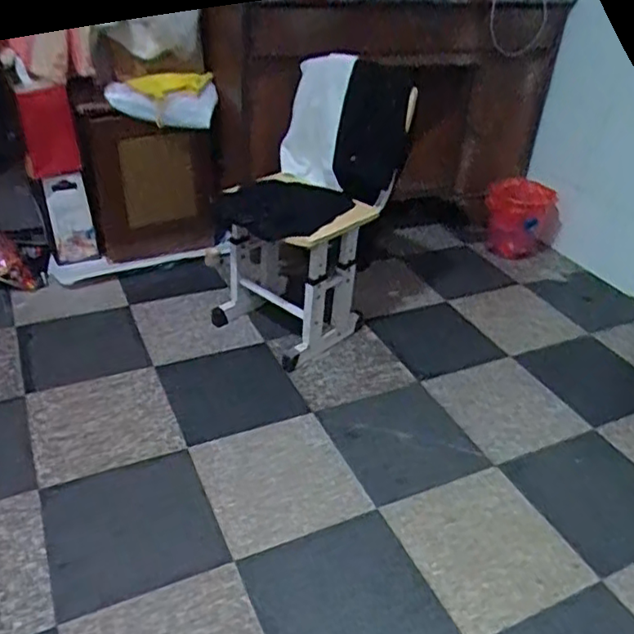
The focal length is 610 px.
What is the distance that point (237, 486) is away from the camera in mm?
1286

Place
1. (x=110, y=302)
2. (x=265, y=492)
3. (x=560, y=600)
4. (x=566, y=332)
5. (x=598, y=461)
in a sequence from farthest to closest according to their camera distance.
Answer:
1. (x=566, y=332)
2. (x=110, y=302)
3. (x=598, y=461)
4. (x=265, y=492)
5. (x=560, y=600)

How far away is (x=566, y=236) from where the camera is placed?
2.58 metres

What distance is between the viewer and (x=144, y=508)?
1209 millimetres

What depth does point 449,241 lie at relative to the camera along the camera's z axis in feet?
7.92

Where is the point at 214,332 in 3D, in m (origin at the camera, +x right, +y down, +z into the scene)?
(-0.284, 0.042, 1.702)

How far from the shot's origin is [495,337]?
1916 mm

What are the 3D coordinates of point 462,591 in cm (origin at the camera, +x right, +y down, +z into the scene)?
(26.3, 49.7, 111.5)

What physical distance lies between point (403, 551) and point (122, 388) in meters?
0.77

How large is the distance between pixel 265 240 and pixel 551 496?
38.12 inches

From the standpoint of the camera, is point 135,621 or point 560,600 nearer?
point 135,621

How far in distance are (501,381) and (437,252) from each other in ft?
2.40

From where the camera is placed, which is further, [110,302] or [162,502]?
[110,302]

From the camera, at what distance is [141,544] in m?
1.15

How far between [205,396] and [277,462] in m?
0.27

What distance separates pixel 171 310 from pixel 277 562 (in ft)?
2.84

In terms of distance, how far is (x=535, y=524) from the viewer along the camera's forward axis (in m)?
1.26

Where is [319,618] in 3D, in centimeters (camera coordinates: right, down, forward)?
(0.4, 52.0, 105.7)

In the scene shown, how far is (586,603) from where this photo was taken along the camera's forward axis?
1.11 m

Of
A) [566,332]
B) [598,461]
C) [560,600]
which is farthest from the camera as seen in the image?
[566,332]

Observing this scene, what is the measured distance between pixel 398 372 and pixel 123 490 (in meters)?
0.76

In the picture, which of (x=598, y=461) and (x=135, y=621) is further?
(x=598, y=461)

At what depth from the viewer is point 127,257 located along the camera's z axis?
76.82 inches
